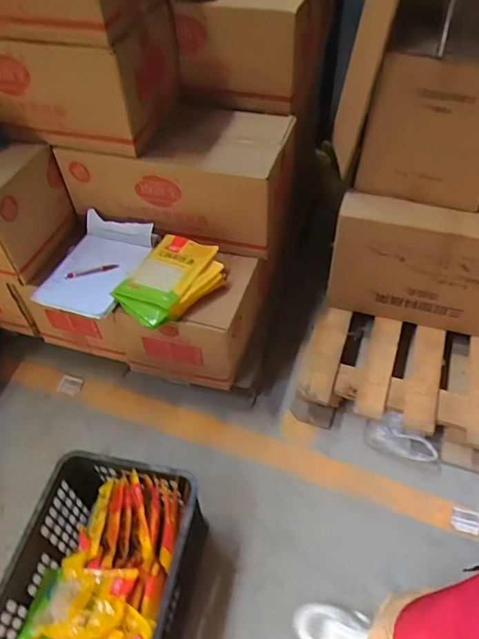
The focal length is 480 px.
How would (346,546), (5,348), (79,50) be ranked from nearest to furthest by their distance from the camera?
(79,50), (346,546), (5,348)

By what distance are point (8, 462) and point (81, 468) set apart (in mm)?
415

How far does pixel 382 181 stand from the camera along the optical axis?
1.340 meters

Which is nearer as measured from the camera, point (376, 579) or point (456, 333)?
point (376, 579)

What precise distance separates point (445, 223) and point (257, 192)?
50.8cm

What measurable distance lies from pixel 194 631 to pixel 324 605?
304 millimetres

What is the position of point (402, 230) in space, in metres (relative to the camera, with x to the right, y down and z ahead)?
(0.440, -0.241, 1.302)

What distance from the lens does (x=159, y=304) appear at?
3.884 feet

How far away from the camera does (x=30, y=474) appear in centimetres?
137.7

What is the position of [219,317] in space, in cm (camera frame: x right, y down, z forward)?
(-5.0, -0.4, 121.6)

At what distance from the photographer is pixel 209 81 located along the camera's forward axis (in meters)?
1.394

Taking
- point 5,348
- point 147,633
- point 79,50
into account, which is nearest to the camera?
point 147,633

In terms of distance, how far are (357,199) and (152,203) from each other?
577 mm

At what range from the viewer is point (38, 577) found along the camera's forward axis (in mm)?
1068

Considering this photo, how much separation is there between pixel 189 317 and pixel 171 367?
0.233m

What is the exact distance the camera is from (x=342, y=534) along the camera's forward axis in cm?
125.5

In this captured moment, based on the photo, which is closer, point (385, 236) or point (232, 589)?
point (232, 589)

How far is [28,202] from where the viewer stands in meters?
1.331

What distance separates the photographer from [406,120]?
1208 millimetres

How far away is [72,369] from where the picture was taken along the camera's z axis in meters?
1.603

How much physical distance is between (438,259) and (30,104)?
1169 millimetres

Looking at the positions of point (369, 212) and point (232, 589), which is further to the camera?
point (369, 212)

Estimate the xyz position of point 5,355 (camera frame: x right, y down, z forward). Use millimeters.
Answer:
(-781, 121, 1614)
